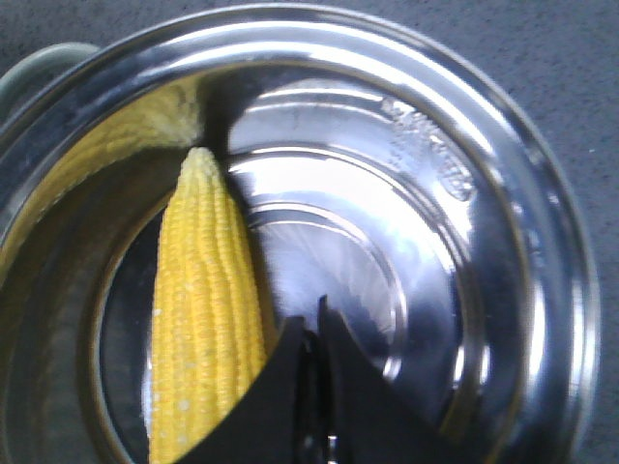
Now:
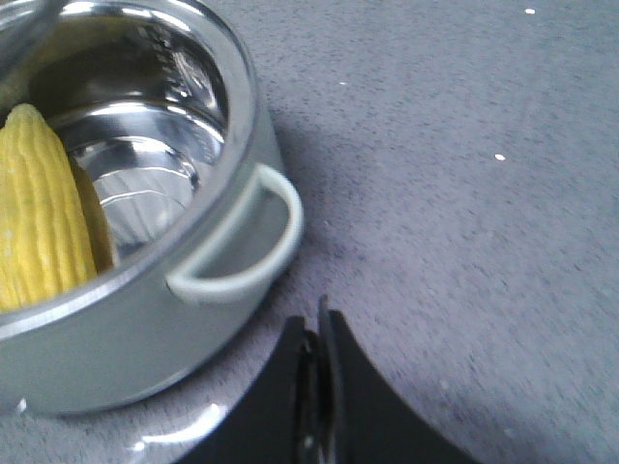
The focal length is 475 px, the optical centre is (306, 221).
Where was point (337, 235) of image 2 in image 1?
hidden
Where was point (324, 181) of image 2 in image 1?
hidden
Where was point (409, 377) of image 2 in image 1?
out of view
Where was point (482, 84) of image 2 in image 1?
out of view
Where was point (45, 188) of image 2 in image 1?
[230, 325]
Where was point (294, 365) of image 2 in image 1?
on the gripper
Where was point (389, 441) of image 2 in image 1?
on the gripper
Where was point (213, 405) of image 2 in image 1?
out of view
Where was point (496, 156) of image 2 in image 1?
out of view
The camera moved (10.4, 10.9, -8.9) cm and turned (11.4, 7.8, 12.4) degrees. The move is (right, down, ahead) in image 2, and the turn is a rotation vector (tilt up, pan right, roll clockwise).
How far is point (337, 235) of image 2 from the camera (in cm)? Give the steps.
Match in image 1: hidden, so can't triangulate
Depth ≈ 34.5 cm
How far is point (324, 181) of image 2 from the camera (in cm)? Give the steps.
Match in image 1: hidden, so can't triangulate
Depth ≈ 37.2 cm
